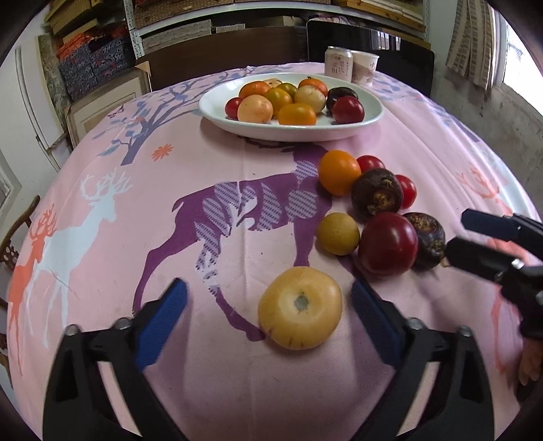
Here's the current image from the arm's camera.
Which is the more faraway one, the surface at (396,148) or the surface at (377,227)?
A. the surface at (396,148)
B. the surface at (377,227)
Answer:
A.
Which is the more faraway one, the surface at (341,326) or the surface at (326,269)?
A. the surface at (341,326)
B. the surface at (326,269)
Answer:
B.
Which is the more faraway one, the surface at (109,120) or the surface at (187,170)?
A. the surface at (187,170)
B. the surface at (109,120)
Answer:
B.
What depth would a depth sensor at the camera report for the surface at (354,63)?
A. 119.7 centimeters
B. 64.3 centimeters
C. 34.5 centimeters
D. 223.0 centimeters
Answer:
C.
